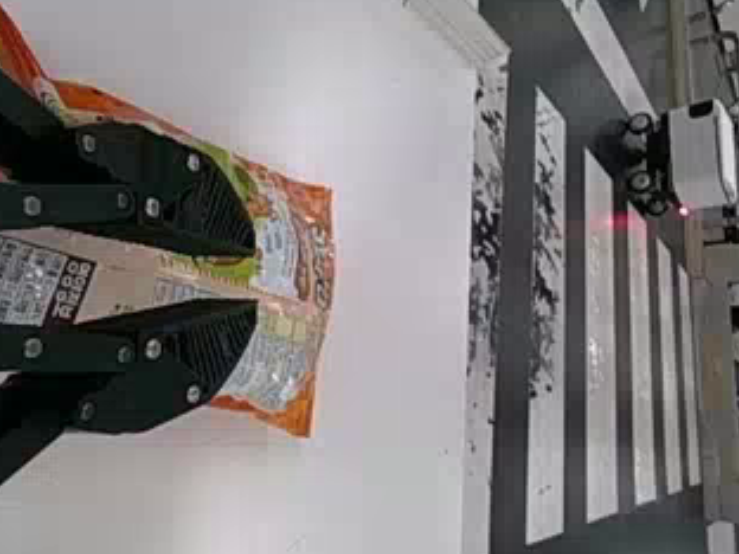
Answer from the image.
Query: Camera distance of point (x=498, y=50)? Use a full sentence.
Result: Measured from the camera, point (x=498, y=50) is 604 millimeters away.
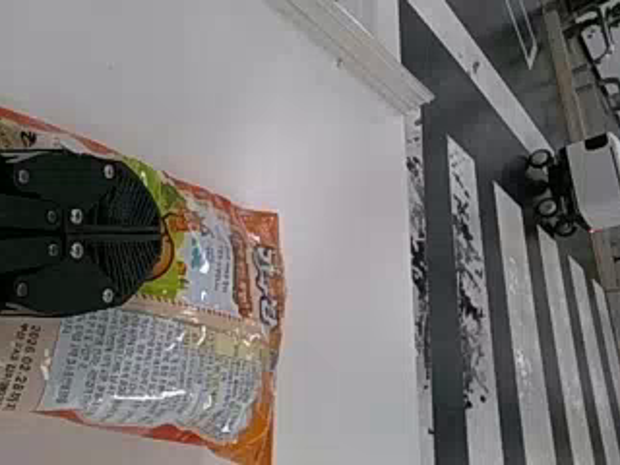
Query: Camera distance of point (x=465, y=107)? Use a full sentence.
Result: Measured from the camera, point (x=465, y=107) is 3155 millimeters away.
